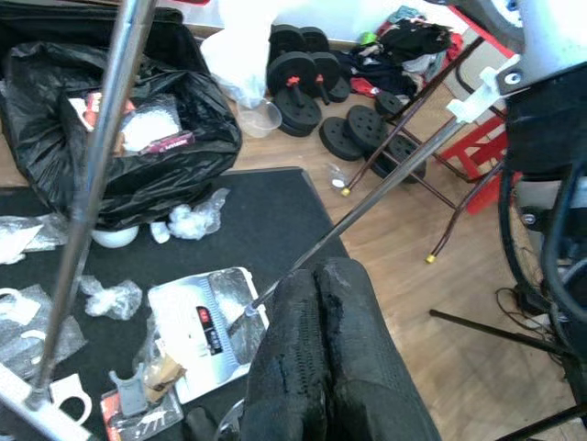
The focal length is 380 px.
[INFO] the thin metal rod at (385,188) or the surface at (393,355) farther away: The thin metal rod at (385,188)
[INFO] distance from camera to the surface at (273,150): 134.8 cm
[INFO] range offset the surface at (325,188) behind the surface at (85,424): 66.9 cm
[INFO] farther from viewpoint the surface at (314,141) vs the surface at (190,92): The surface at (314,141)
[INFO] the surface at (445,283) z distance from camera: 145.6 cm
